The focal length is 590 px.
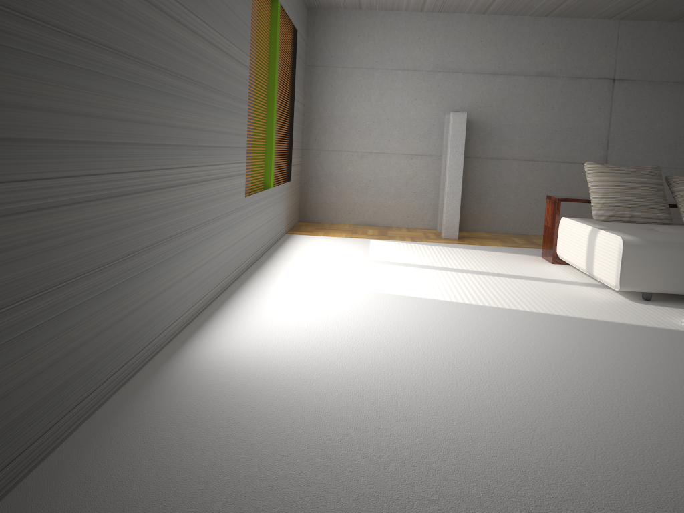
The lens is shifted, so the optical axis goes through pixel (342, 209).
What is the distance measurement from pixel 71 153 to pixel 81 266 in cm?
43

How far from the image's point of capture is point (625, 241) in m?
4.77

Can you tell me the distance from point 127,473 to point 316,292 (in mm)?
2676

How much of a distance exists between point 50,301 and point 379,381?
1.54 m

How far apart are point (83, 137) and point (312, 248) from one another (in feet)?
14.7

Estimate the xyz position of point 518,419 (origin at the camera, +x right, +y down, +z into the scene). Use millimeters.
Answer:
(754, 899, 2528)

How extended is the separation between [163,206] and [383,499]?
5.97 ft

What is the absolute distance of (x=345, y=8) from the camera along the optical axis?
28.0ft

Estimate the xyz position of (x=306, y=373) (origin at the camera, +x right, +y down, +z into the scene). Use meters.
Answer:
(-0.18, 0.81, 2.91)

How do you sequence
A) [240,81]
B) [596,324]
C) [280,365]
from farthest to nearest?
[240,81], [596,324], [280,365]

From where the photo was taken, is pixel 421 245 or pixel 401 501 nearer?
pixel 401 501

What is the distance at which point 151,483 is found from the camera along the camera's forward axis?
1913 millimetres

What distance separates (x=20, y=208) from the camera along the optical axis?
1.80m

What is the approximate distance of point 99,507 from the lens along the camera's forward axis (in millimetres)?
1778

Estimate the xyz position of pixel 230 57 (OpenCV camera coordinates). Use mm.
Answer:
(-801, -1089, 4227)

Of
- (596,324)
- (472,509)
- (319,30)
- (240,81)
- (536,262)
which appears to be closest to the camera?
(472,509)

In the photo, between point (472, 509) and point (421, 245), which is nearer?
point (472, 509)

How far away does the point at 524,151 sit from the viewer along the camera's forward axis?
340 inches

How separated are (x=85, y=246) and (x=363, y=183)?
6.73 metres

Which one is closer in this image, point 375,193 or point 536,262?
point 536,262

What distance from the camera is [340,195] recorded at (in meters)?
8.84

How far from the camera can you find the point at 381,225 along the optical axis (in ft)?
29.0

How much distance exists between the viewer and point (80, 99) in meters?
2.13
